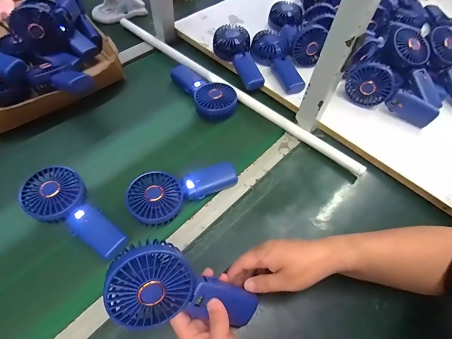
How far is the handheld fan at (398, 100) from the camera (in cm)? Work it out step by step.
Edges: (346, 75), (439, 110)
Physical size: about 20.1 cm
Apparent size = sqrt((439 - 346)^2 + (110 - 75)^2) = 99 px
Focal length: about 280 px
Depth = focal length * physical size / apparent size = 280 * 20.1 / 99 = 56.8 cm
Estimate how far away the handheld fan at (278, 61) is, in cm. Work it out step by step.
Edges: (259, 31), (292, 94)
Physical size: about 16.0 cm
Apparent size = sqrt((292 - 259)^2 + (94 - 31)^2) = 71 px
Depth = focal length * physical size / apparent size = 280 * 16.0 / 71 = 63.1 cm
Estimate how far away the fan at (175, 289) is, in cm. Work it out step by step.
Edges: (103, 299), (257, 297)
Physical size: about 17.3 cm
Apparent size = sqrt((257 - 103)^2 + (299 - 297)^2) = 154 px
Depth = focal length * physical size / apparent size = 280 * 17.3 / 154 = 31.5 cm
